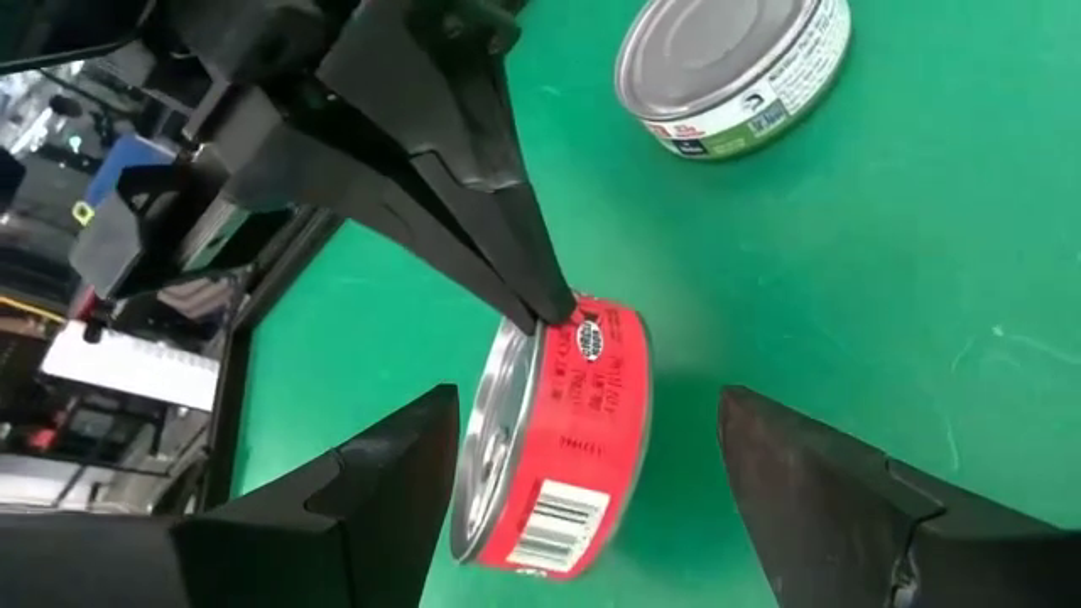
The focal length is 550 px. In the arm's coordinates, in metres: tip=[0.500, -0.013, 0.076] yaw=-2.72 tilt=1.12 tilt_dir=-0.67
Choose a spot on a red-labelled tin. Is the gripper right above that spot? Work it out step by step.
Red-labelled tin: at (575, 443)
Where the gripper would land: (768, 482)
Gap right in the picture: about -0.015 m
Gap up in the picture: about -0.002 m
Picture right, in the arm's axes = (cos(yaw), sin(yaw)) = (cos(-2.72), sin(-2.72)) = (-0.912, -0.409)
Picture up, in the arm's axes = (-sin(yaw), cos(yaw)) = (0.409, -0.912)
Move = gap right * picture right + gap up * picture up = -0.015 * (-0.912, -0.409) + (-0.002) * (0.409, -0.912) = (0.013, 0.008) m
Goal = tip + move = (0.500, -0.013) + (0.013, 0.008) = (0.513, -0.005) m
Length of the move = sqrt(0.013^2 + 0.008^2) = 0.015 m
Lined up (within 0.02 m)? 0.015 < 0.02, so yes
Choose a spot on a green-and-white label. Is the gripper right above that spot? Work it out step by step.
Green-and-white label: at (767, 110)
Where the gripper would land: (768, 482)
Gap right in the picture: about 0.035 m
Gap up in the picture: about 0.118 m
Picture right, in the arm's axes = (cos(yaw), sin(yaw)) = (cos(-2.72), sin(-2.72)) = (-0.912, -0.409)
Picture up, in the arm's axes = (-sin(yaw), cos(yaw)) = (0.409, -0.912)
Move = gap right * picture right + gap up * picture up = 0.035 * (-0.912, -0.409) + 0.118 * (0.409, -0.912) = (0.016, -0.122) m
Goal = tip + move = (0.500, -0.013) + (0.016, -0.122) = (0.516, -0.135) m
Length of the move = sqrt(0.016^2 + (-0.122)^2) = 0.123 m
Lined up (within 0.02 m)? 0.123 >= 0.02, so no
